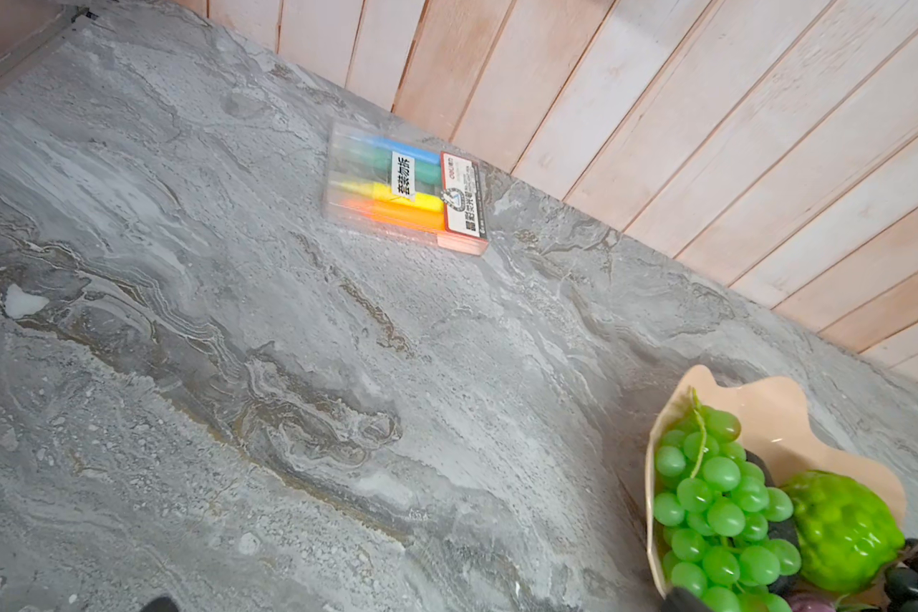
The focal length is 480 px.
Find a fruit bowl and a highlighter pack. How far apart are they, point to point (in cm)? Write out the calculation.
Fruit bowl: at (769, 405), depth ≈ 35.3 cm
Highlighter pack: at (401, 190), depth ≈ 38.7 cm
Offset in the image plane ≈ 31.3 cm
Depth offset = 38.7 − 35.3 = 3.4 cm
Straight-line distance = √(offset in the image plane² + depth offset²) = √(31.3² + 3.4²) = 31.5 cm
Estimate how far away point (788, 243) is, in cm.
49.1
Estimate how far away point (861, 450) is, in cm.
46.2
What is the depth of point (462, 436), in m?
0.322
